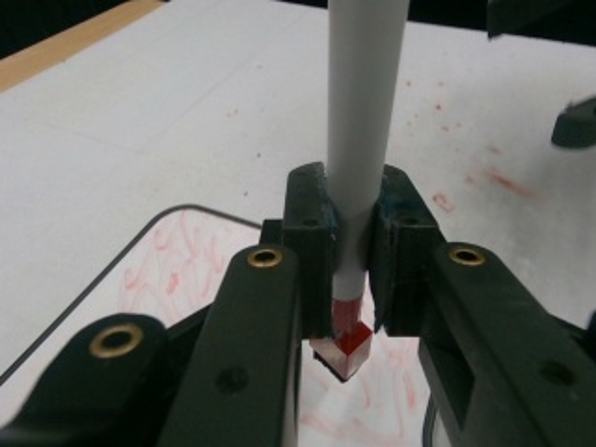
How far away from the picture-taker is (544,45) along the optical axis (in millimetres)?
358

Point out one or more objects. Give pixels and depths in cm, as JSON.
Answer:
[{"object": "white marker", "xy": [360, 140], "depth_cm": 7.7}, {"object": "board", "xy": [179, 270], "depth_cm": 20.0}]

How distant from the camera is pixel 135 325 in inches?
2.46

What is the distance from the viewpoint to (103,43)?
15.43 inches

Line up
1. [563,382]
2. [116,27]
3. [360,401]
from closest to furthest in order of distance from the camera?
[563,382] → [360,401] → [116,27]

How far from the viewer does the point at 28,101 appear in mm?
324

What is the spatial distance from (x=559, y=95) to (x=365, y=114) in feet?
1.014

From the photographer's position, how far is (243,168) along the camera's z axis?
258mm

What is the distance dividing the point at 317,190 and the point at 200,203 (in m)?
0.156

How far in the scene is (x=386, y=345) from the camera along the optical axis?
0.167m

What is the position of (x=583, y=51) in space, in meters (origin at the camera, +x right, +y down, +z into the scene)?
(0.260, -0.157, 0.349)

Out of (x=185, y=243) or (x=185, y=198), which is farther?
(x=185, y=198)

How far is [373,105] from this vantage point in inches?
2.80

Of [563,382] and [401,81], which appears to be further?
[401,81]

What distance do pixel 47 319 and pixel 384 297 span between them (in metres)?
0.170

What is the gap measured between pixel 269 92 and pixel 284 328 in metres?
0.290

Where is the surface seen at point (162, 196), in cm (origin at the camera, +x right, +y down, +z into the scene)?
(-7.9, -1.6, 24.3)

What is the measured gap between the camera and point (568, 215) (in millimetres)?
216
